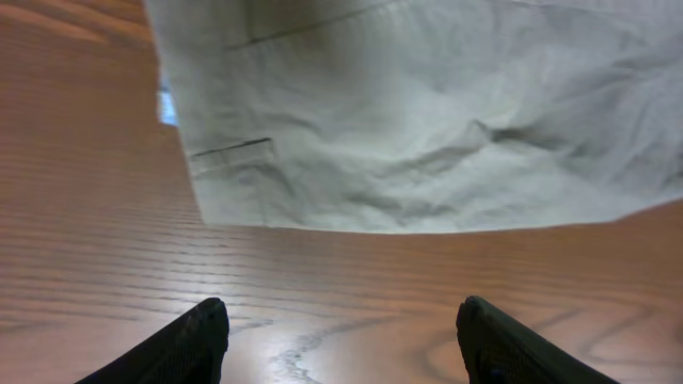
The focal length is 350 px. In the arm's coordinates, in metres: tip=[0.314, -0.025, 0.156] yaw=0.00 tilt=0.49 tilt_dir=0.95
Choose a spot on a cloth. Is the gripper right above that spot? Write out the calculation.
Cloth: pixel (387, 116)
Spot straight below the gripper: (274, 224)
Gap right in the picture ~ 0.086 m
Gap up in the picture ~ 0.082 m
Picture right, in the arm's axes = (cos(yaw), sin(yaw)) = (cos(0.00), sin(0.00)) = (1.000, 0.000)
Picture up, in the arm's axes = (-sin(yaw), cos(yaw)) = (0.000, 1.000)
Move = gap right * picture right + gap up * picture up = 0.086 * (1.000, 0.000) + 0.082 * (0.000, 1.000) = (0.086, 0.082) m
Target = tip + move = (0.314, -0.025) + (0.086, 0.082) = (0.400, 0.057) m
Distance to move = sqrt(0.086**2 + 0.082**2) = 0.119 m
Lined up (within 0.02 m)? 0.119 >= 0.02, so no
